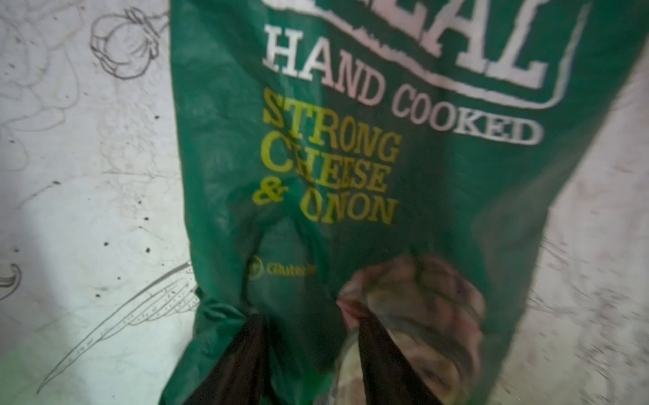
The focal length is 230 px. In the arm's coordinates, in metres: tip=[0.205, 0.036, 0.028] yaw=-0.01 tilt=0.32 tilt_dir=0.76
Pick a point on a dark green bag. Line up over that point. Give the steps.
Dark green bag: pixel (386, 130)
Spot straight below the gripper: (306, 300)
Error right in the image ≈ 0.032 m
Error up in the image ≈ 0.074 m
Image right, in the arm's axes = (cos(yaw), sin(yaw)) = (cos(-0.01), sin(-0.01)) = (1.000, -0.010)
Image up, in the arm's axes = (-sin(yaw), cos(yaw)) = (0.010, 1.000)
Move = error right × image right + error up × image up = 0.032 × (1.000, -0.010) + 0.074 × (0.010, 1.000) = (0.033, 0.074) m
Target = tip + move = (0.205, 0.036) + (0.033, 0.074) = (0.238, 0.110) m
Distance to move = √(0.033² + 0.074²) = 0.081 m
Lined up before the move (within 0.02 m)? 0.081 ≥ 0.02, so no
